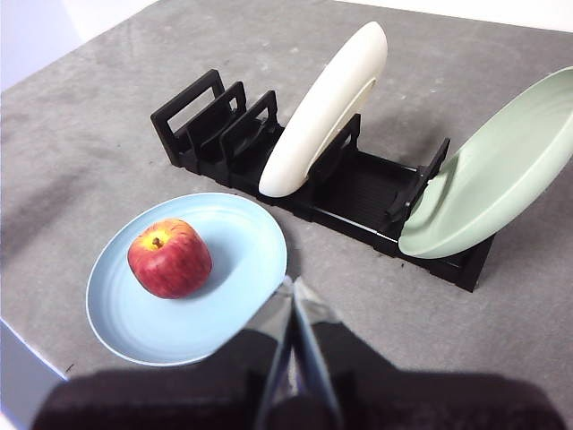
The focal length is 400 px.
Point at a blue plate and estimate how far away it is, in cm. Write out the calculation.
Position in the image: (148, 329)
Endpoints: (110, 350), (255, 204)
Span in pixels = √((255 - 110)² + (350 - 204)²) = 206 px
Real span ≈ 19.7 cm
Distance = focal length × real span / span in pixels = 400 × 19.7 / 206 = 38.3 cm
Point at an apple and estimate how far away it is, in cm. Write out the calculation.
Position in the image: (170, 262)
Endpoints: (143, 232), (198, 287)
Span in pixels = √((198 - 143)² + (287 - 232)²) = 78 px
Real span ≈ 7.4 cm
Distance = focal length × real span / span in pixels = 400 × 7.4 / 78 = 37.9 cm
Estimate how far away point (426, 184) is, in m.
0.44
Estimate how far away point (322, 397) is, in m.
0.08
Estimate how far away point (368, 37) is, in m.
0.33
